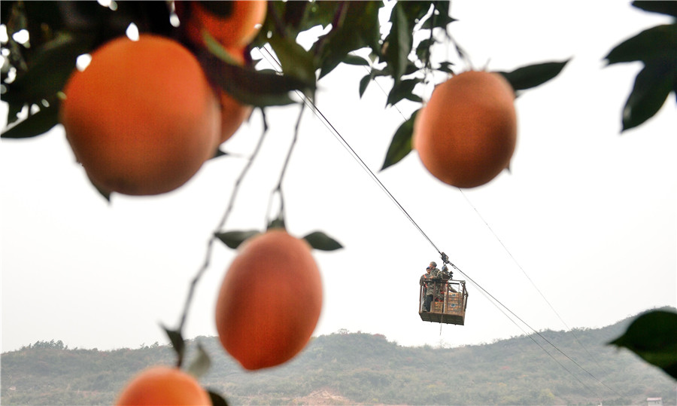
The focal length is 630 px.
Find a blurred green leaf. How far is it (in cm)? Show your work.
Location: (249, 78)
Edges: (198, 56), (311, 93)
Size in pixels = √((311 - 198)² + (93 - 56)²) = 119 px
Real size ≈ 6.3 cm
Distance = focal length · real size / size in pixels = 630 · 6.3 / 119 = 33.4 cm
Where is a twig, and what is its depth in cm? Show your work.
Location: (221, 226)
Edges: (179, 331), (265, 114)
Size in pixels = √((265 - 179)² + (331 - 114)²) = 233 px
Real size ≈ 15.0 cm
Distance = focal length · real size / size in pixels = 630 · 15.0 / 233 = 40.6 cm
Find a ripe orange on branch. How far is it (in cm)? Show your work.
Location: (141, 115)
Edges: (135, 41), (147, 193)
Size in pixels = √((147 - 135)² + (193 - 41)²) = 152 px
Real size ≈ 7.9 cm
Distance = focal length · real size / size in pixels = 630 · 7.9 / 152 = 32.7 cm
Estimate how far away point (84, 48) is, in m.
0.364
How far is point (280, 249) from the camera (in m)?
0.416
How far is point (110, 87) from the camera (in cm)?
32.6
